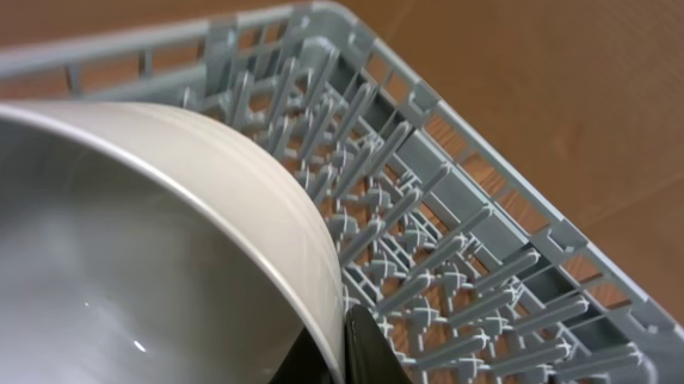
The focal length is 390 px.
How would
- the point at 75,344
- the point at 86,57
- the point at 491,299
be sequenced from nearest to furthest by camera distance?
the point at 75,344
the point at 86,57
the point at 491,299

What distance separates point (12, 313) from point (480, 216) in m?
0.356

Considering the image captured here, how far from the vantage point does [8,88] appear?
235 mm

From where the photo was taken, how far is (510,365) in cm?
32.5

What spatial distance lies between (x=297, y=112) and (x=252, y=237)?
344mm

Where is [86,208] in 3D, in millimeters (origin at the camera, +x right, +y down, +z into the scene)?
(-81, 5, 121)

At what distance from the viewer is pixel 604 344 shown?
14.46 inches

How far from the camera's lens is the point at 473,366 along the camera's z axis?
1.011 ft

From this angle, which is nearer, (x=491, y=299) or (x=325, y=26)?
(x=491, y=299)

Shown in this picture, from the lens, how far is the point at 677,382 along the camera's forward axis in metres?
0.320

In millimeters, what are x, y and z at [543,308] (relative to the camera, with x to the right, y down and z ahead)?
(200, 115, 385)

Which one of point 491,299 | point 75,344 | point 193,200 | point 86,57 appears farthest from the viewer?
point 491,299

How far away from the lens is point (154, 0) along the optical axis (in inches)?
16.68

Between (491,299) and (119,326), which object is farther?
(491,299)

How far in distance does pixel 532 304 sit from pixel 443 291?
109 millimetres

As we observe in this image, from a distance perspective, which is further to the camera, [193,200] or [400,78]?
[400,78]

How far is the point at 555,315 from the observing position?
34.1cm

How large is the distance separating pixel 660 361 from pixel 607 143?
0.743ft

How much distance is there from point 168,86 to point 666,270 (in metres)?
0.571

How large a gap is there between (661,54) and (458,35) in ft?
0.689

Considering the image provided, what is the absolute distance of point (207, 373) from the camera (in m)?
0.127

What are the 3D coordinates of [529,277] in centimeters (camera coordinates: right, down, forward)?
(18.6, 8.4, 38.5)

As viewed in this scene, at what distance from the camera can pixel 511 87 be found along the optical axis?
47.3 cm
